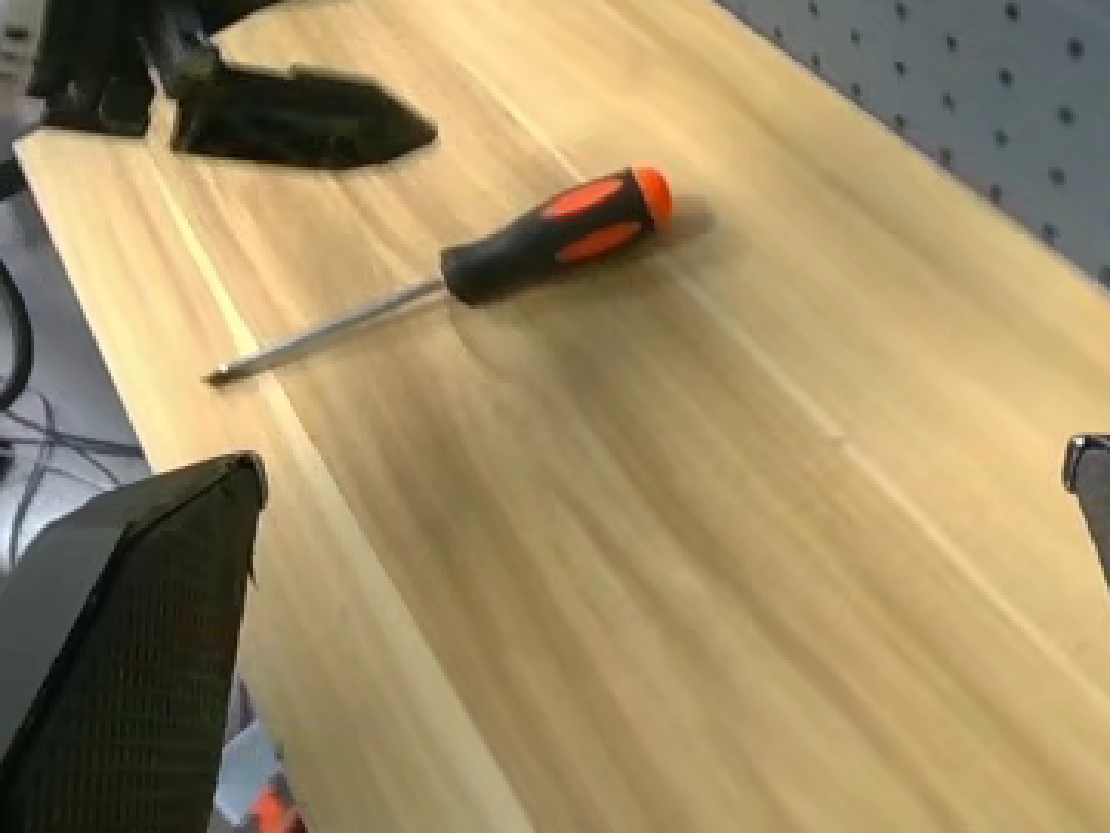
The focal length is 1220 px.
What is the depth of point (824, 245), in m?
0.409
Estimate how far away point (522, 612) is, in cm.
35.4
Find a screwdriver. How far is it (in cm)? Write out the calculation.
Pixel: (593, 220)
Opposite edges: (214, 370), (667, 191)
Size in pixels = √((667 − 214)² + (370 − 191)²) = 487 px
Actual size ≈ 17.3 cm
Depth = focal length × actual size ÷ size in pixels = 1220 × 17.3 ÷ 487 = 43.3 cm
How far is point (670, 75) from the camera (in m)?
0.482
